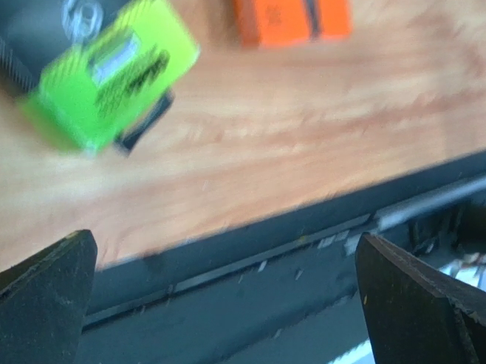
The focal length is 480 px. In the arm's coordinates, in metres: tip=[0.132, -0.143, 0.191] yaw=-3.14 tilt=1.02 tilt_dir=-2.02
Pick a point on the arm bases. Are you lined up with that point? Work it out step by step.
Arm bases: at (215, 311)
Where the gripper would land, going straight down: (52, 209)
Error right in the picture ≈ 0.127 m
Error up in the picture ≈ -0.084 m
Picture right, in the arm's axes = (cos(yaw), sin(yaw)) = (cos(-3.14), sin(-3.14)) = (-1.000, -0.002)
Picture up, in the arm's axes = (-sin(yaw), cos(yaw)) = (0.002, -1.000)
Move = error right · picture right + error up · picture up = 0.127 · (-1.000, -0.002) + (-0.084) · (0.002, -1.000) = (-0.127, 0.084) m
Goal = tip + move = (0.132, -0.143) + (-0.127, 0.084) = (0.005, -0.059) m
Distance to move = √((-0.127)² + 0.084²) = 0.152 m
Lined up (within 0.02 m)? 0.152 ≥ 0.02, so no
